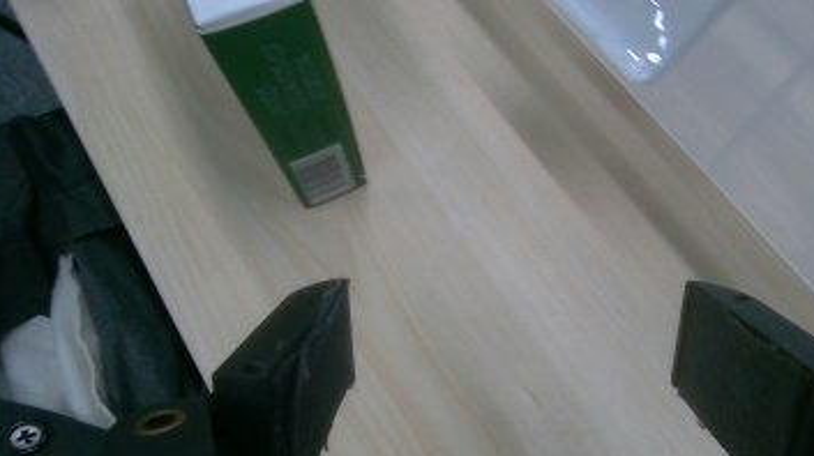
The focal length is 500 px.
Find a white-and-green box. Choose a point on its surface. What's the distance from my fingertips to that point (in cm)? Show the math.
Where the fingertips would meet: pixel (506, 305), depth ≈ 11.2 cm
White-and-green box: pixel (261, 33), depth ≈ 11.9 cm
Ahead = object depth − fingertip depth = 11.9 − 11.2 = 0.7 cm
Right of the fingertips ≈ -5.8 cm
Down from the fingertips ≈ -6.4 cm
Total distance = √(ahead² + right² + down²) = √(0.7² + (-5.8)² + (-6.4)²) = 8.7 cm
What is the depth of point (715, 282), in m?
0.20
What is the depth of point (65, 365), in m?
0.24
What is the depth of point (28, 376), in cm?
24.0
